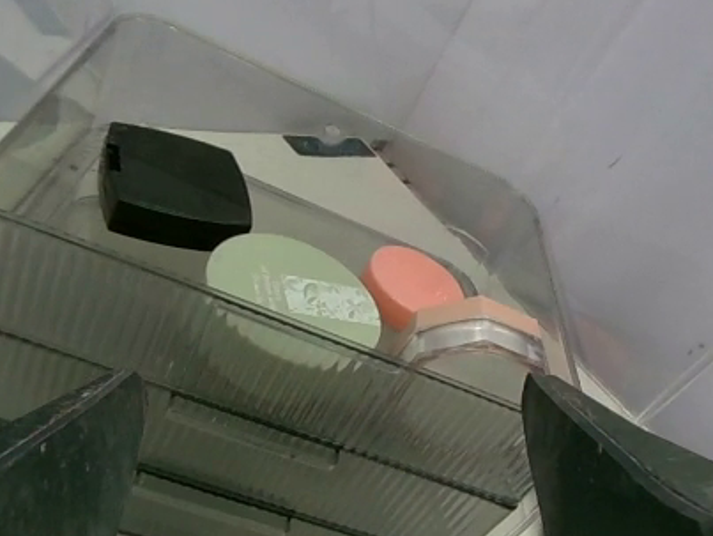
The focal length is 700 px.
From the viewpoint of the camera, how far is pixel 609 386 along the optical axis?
26.82 inches

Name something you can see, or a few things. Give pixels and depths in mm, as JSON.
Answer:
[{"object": "pink jar", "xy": [475, 336], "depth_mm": 266}, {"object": "pale green compact", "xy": [292, 283], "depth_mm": 288}, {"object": "black compact", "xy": [170, 181], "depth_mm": 323}, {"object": "coral compact", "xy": [413, 280], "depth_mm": 353}]

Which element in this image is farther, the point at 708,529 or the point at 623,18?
the point at 623,18

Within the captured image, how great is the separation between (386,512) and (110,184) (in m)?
0.189

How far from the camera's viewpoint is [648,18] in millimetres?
633

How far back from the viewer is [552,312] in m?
0.304

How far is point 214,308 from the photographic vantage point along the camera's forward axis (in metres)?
0.237

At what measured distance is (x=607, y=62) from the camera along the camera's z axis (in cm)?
66.2

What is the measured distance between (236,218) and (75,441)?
215 mm

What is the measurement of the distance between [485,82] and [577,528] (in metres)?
0.692

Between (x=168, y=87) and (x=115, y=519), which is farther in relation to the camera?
(x=168, y=87)

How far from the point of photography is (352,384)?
0.260m

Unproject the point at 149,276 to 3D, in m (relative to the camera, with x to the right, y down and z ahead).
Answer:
(-0.068, 0.003, 0.230)

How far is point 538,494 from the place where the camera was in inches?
5.32

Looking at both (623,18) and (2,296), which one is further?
(623,18)

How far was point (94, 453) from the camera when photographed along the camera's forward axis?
0.400 feet

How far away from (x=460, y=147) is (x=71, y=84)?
1.743ft

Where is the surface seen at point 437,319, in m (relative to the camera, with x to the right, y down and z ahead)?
(0.033, 0.021, 0.278)
